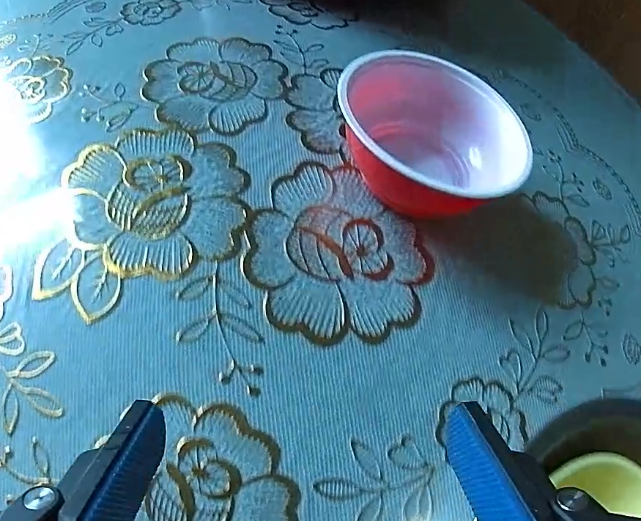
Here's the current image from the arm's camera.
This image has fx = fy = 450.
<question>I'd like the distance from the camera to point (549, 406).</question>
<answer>0.218 m</answer>
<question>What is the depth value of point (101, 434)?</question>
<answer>0.171 m</answer>
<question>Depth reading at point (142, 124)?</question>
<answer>0.264 m</answer>
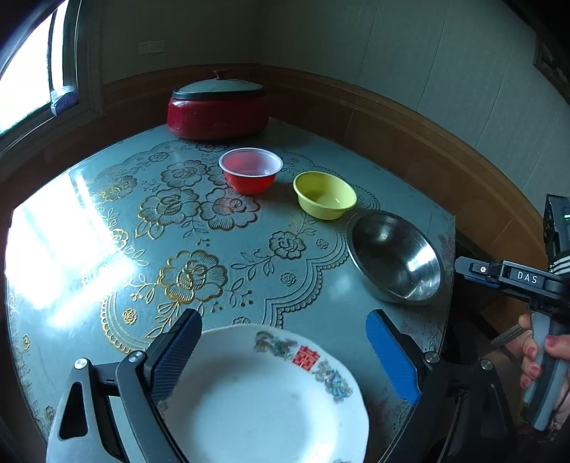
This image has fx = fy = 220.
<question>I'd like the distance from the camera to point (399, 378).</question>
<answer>0.073 m</answer>
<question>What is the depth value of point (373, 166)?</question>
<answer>0.584 m</answer>
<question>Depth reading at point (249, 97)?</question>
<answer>0.478 m</answer>
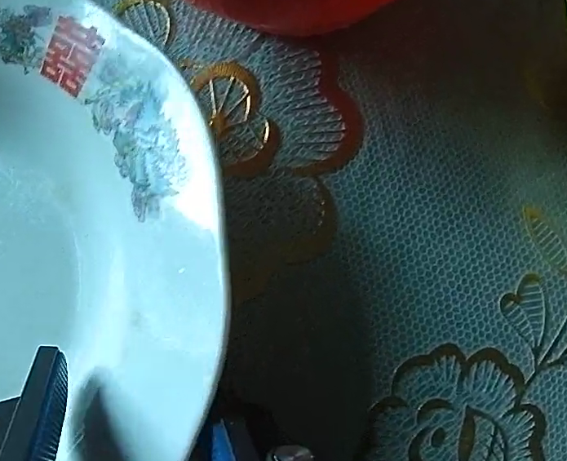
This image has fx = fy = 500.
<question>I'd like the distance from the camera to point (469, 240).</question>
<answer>0.126 m</answer>
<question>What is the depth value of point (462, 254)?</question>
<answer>0.125 m</answer>
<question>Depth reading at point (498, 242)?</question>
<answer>0.125 m</answer>
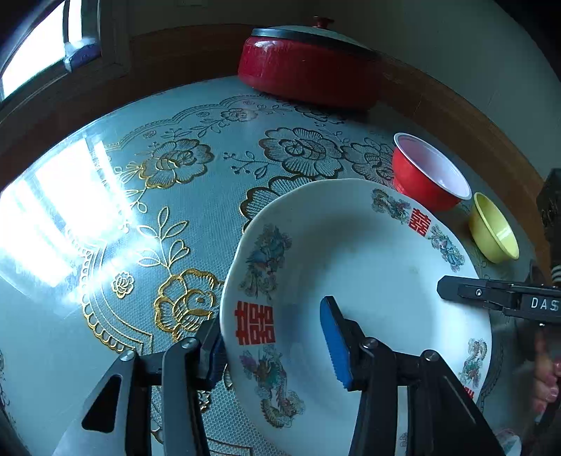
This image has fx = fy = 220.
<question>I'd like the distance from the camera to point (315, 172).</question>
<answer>0.219 m</answer>
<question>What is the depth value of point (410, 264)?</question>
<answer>0.149 m</answer>
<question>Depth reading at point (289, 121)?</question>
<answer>0.280 m</answer>
